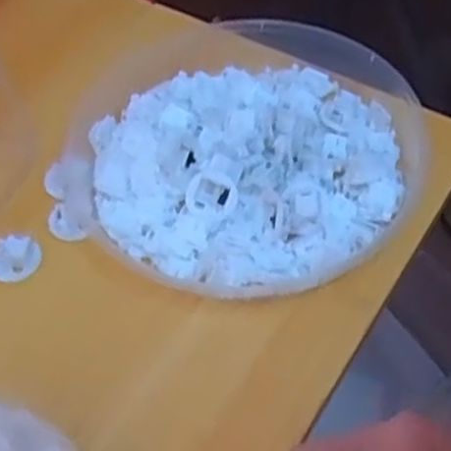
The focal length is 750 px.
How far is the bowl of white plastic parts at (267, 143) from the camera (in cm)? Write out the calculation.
Endpoints: (62, 158), (427, 158)
True span: about 25.1 cm
Span in pixels = 427 - 62 = 365 px
Distance = focal length * true span / span in pixels = 750 * 25.1 / 365 = 51.6 cm
